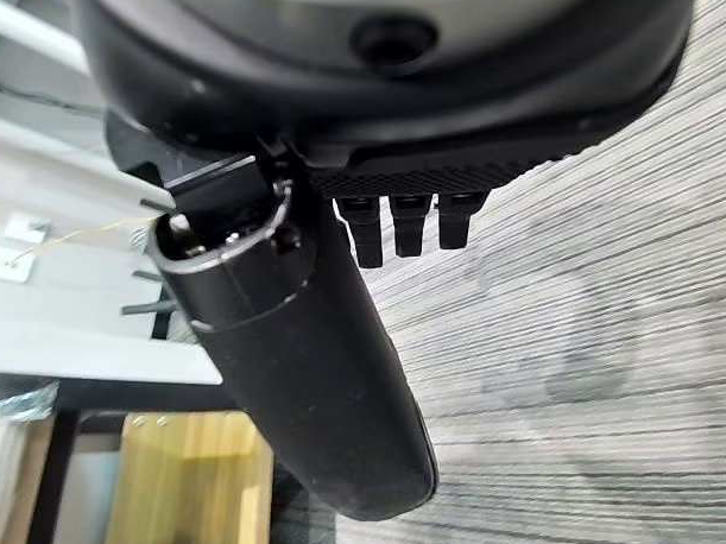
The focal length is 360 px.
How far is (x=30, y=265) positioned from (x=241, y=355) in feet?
3.828

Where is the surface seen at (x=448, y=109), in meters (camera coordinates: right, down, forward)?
(0.012, -0.022, 0.049)

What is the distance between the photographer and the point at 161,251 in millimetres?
63

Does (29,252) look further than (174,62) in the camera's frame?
Yes

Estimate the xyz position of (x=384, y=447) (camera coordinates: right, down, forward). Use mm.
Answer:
(5, 44, 89)

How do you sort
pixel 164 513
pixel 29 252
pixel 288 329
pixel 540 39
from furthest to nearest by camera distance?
pixel 29 252 → pixel 164 513 → pixel 288 329 → pixel 540 39

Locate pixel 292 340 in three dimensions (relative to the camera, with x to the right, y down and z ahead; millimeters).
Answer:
(-14, 13, 69)

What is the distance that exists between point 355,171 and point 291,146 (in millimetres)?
12

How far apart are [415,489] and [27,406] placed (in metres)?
0.305

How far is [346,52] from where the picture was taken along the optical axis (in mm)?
43

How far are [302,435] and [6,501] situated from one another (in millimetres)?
274

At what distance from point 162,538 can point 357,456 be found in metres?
0.637

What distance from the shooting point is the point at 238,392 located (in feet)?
0.247

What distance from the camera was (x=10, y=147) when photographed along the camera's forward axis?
3.210ft

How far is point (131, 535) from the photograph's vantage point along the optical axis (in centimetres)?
50.8

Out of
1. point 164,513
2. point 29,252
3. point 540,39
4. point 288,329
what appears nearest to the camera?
point 540,39

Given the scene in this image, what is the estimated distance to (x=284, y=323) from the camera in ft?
0.221

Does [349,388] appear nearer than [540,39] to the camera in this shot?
No

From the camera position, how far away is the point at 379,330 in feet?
0.281

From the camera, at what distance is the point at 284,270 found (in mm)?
64

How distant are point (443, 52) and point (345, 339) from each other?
53 millimetres

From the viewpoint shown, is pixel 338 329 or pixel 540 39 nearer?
pixel 540 39

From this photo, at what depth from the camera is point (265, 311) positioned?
0.065 m
